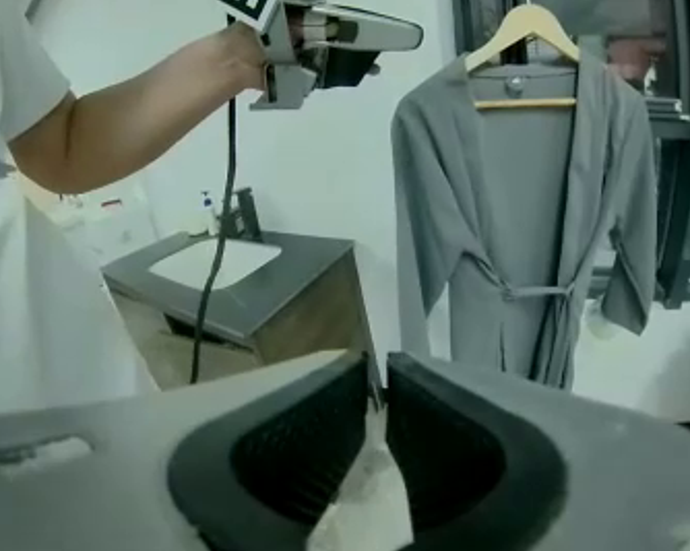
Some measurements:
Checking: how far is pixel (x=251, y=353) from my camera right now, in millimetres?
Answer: Pixel (x=251, y=353) sits about 658 millimetres away.
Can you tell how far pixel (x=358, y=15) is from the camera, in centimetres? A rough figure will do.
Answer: Pixel (x=358, y=15) sits about 20 centimetres away.
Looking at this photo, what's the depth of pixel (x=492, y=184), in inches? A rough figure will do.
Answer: The depth is 18 inches.
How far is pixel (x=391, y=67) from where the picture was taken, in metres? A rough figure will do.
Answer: Close to 0.66 metres.
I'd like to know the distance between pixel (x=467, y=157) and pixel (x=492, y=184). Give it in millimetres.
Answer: Close to 66 millimetres.
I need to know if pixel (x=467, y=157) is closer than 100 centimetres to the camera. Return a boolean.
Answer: True
